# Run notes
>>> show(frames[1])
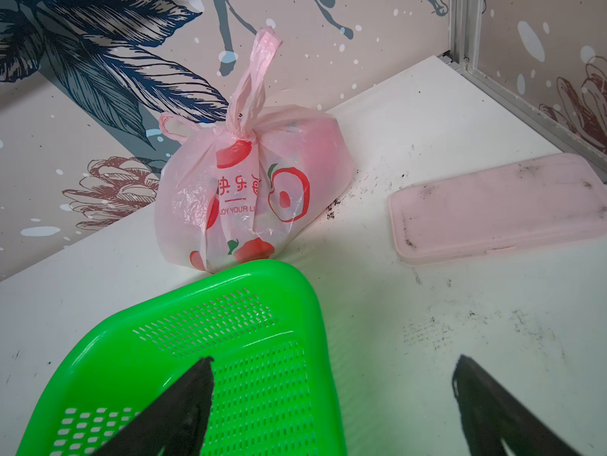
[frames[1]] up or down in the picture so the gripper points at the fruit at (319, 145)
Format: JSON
{"estimate": "up"}
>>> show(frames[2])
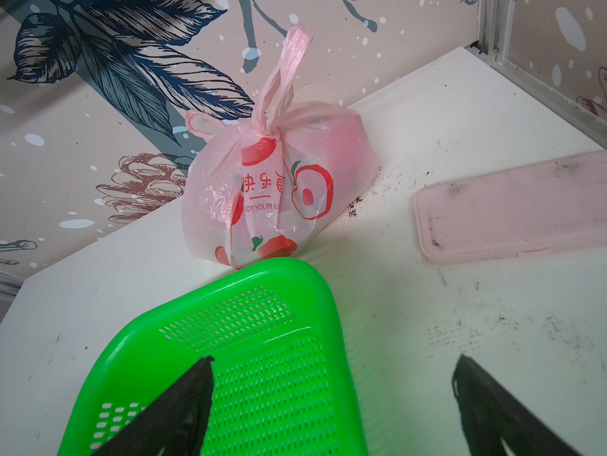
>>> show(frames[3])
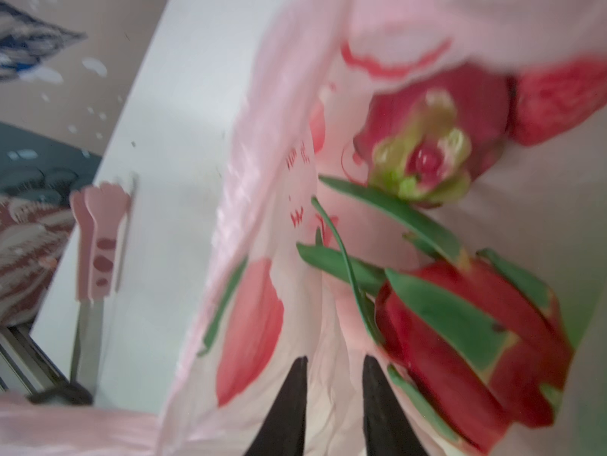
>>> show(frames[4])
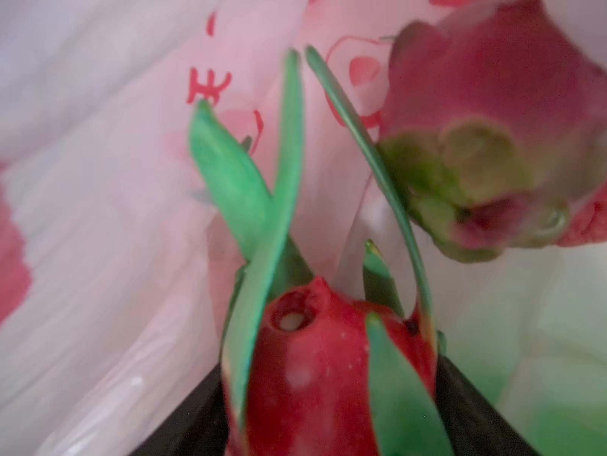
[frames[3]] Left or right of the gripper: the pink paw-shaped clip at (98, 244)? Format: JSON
{"estimate": "left"}
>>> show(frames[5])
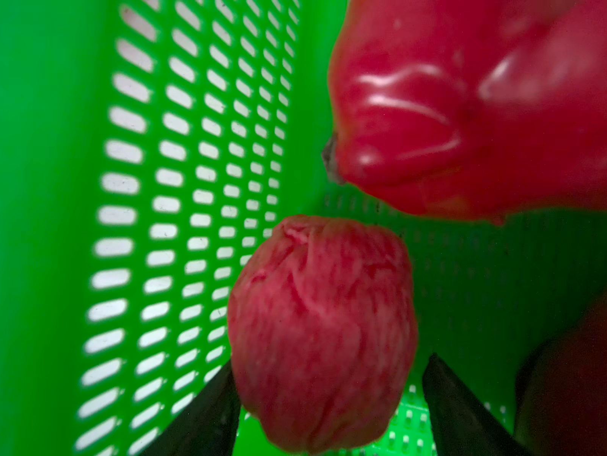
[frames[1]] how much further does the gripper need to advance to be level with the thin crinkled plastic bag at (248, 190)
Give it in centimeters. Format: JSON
{"estimate_cm": 21.4}
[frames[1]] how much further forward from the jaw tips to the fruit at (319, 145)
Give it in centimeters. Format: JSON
{"estimate_cm": 26.5}
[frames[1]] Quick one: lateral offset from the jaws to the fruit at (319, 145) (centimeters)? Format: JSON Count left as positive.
{"left_cm": 1.7}
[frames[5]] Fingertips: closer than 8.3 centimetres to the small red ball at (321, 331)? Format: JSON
{"estimate": true}
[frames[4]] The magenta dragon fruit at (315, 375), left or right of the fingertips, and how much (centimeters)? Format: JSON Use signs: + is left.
{"left_cm": 0.5}
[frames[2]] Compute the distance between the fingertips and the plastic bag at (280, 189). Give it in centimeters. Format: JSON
{"estimate_cm": 23.1}
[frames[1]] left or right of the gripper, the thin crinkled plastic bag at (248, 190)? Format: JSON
{"estimate": "left"}
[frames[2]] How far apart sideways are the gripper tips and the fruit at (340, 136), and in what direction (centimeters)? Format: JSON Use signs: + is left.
{"left_cm": -1.0}
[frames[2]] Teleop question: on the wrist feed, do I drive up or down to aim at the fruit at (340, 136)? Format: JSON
{"estimate": "up"}
